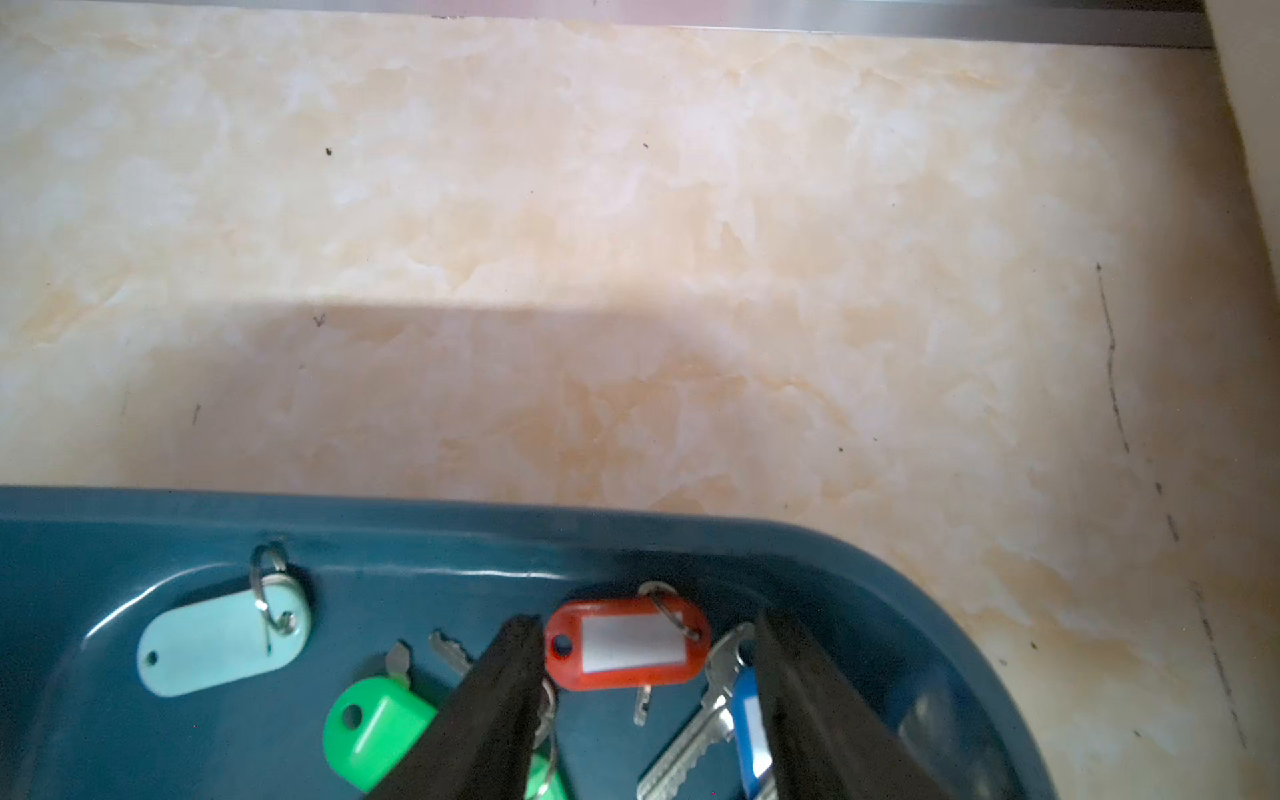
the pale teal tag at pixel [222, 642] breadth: 2.3cm
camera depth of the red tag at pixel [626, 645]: 12.5cm
